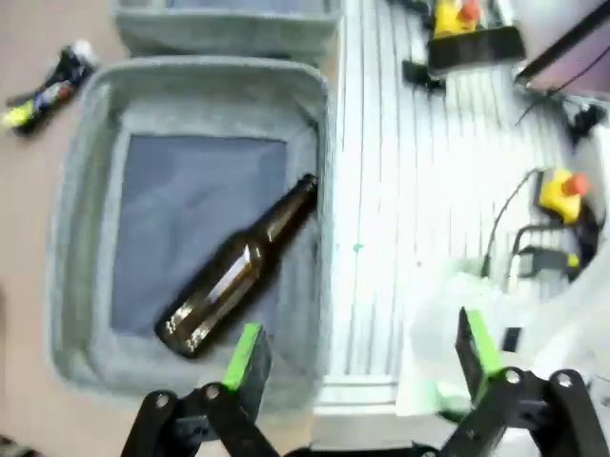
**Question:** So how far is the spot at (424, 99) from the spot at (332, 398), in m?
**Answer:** about 0.497 m

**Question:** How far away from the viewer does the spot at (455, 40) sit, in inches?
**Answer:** about 17.4 in

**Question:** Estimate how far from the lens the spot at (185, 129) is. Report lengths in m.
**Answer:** about 0.326 m

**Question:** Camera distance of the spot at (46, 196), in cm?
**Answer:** about 30.2 cm

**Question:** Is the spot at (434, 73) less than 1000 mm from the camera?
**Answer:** yep

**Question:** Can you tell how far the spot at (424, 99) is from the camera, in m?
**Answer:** about 0.533 m

